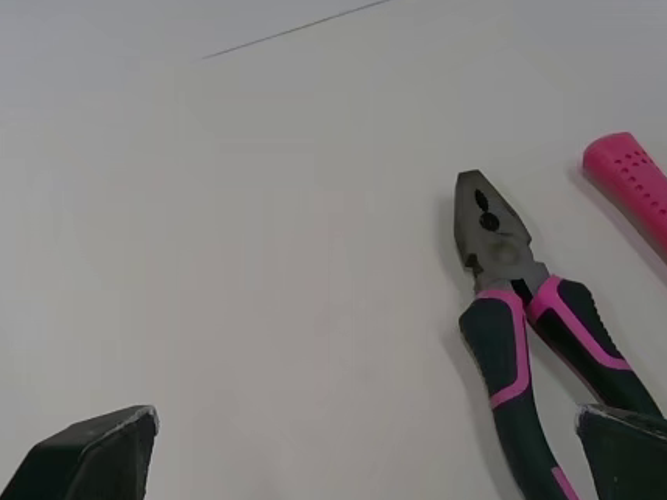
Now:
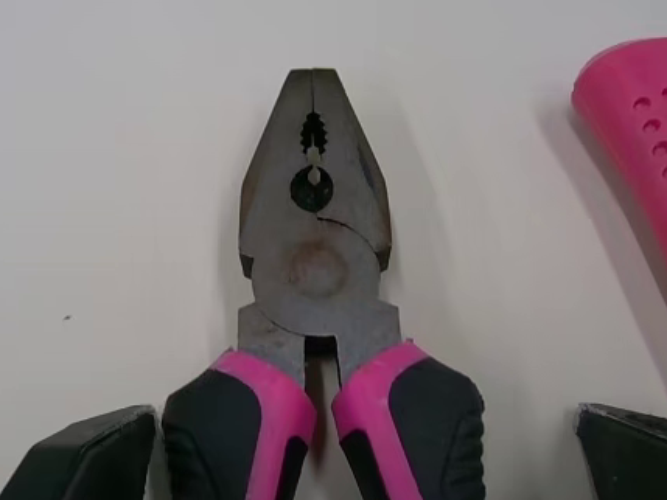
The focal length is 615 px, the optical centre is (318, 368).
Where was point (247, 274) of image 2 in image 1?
[470, 264]
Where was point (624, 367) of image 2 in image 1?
[641, 275]
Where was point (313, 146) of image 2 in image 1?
[483, 204]
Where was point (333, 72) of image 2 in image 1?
[478, 171]
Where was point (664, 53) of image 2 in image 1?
[620, 139]
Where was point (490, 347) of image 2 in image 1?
[579, 279]
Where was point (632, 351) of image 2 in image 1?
[642, 268]
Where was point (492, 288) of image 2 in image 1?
[571, 254]
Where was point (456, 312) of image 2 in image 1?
[559, 268]
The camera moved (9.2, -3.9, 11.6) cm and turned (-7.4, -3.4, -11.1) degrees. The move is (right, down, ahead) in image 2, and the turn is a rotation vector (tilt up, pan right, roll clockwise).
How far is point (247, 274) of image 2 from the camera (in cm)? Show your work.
Match in image 1: (470, 264)
Lens distortion: small
Corrected for the turn = (470, 264) rotated by (7.4, 3.4, 11.1) degrees = (540, 215)
Shift in x = 540 - 247 = 293 px
Pixels from centre = 540 - 318 = 222 px
Depth = (focal length × move right - pixels from centre × move ahead) / shift = (615 × 9.2 - 222 × 11.6) / 293 = (5658 - 2575.2) / 293 = 3082.8 / 293 = 10.5 cm
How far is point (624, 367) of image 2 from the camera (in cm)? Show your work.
Match in image 1: (641, 275)
Lens distortion: small
Corrected for the turn = (641, 275) rotated by (7.4, 3.4, 11.1) degrees = (718, 260)
Shift in y = 260 - 367 = -107 px
Pixels from centre = 260 - 368 = -108 px
Depth = (focal length × move down - pixels from centre × move ahead) / shift = (615 × (-3.9) - (-108) × 11.6) / (-107) = (-2398.5 - (-1252.8)) / (-107) = -1145.7 / (-107) = 10.7 cm
